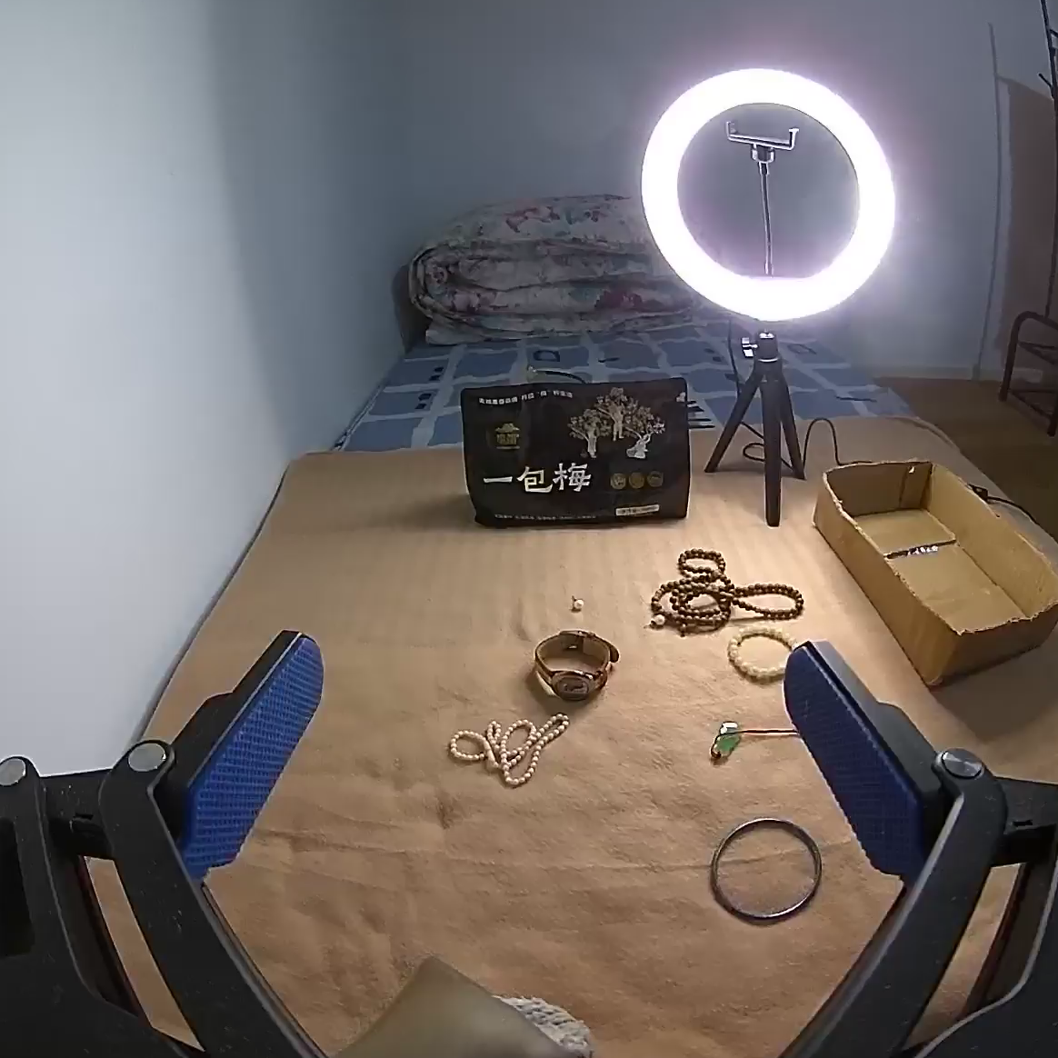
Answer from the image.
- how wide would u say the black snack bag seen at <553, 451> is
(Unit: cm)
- approximately 14.5cm
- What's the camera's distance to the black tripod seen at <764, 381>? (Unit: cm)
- approximately 56.5cm
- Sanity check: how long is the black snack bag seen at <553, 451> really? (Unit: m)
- approximately 0.232m
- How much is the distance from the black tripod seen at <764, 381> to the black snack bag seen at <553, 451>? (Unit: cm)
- approximately 24.1cm
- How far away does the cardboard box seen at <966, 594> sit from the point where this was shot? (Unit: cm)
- approximately 42.1cm
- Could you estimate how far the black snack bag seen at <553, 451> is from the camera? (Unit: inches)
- approximately 22.9in
